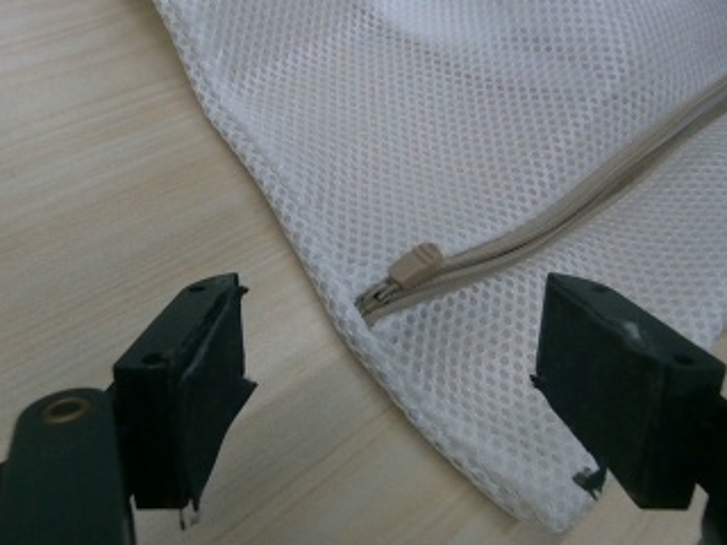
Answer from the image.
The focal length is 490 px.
Q: How far do you reckon the spot at 530,466 is from the spot at 214,337 (cm)? Round it. Spell it out.
A: Ten centimetres.
Q: whats closer to the camera the spot at 214,337 or the spot at 360,309
A: The spot at 214,337.
Q: For the log: distance between the spot at 510,275 and the spot at 360,309 (cm)? Round it. Spell it out.
A: Five centimetres.
Q: From the camera, how far is the spot at 530,466 (cm)? Round it. Spell it out.
A: Fourteen centimetres.
Q: Does the spot at 280,482 lie beyond 6 centimetres of the camera?
A: Yes.
Q: Depth check: is the spot at 201,423 in front of the spot at 510,275 from the camera's point of view?
A: Yes.
Q: what depth is the spot at 510,46 at
Answer in cm. Round it. Spell it out.
A: Twenty-one centimetres.
